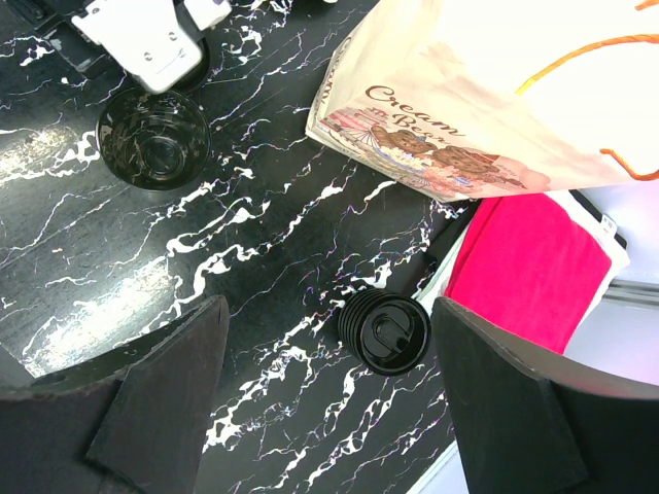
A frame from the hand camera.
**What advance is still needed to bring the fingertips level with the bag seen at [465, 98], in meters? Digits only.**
0.168

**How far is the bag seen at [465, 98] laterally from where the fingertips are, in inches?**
3.6 right

